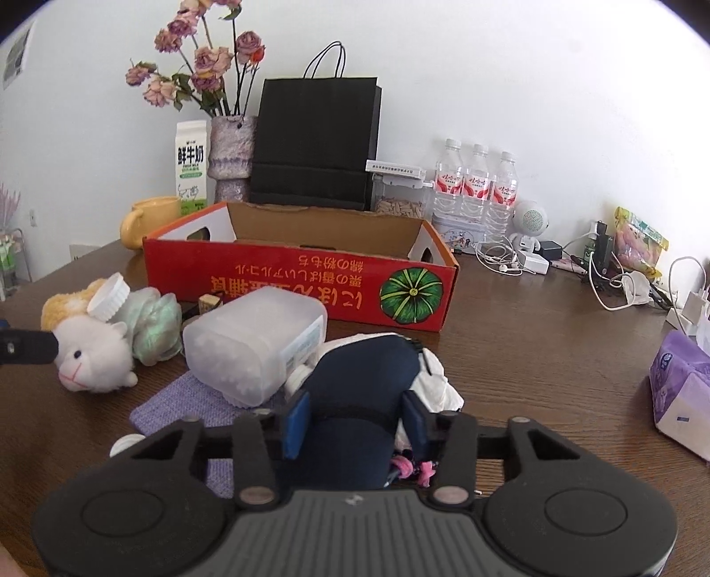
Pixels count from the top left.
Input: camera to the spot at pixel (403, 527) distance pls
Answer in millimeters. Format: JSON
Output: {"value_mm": 47}
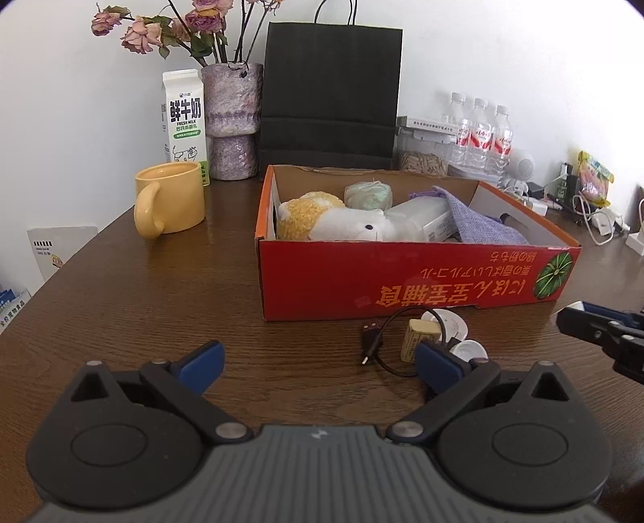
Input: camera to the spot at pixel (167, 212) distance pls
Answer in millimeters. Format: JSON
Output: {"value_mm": 336}
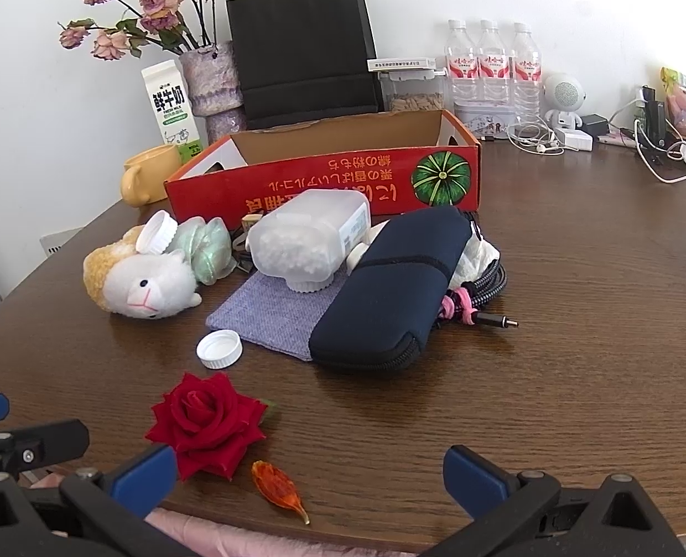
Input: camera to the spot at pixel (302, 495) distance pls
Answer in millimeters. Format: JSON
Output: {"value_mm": 170}
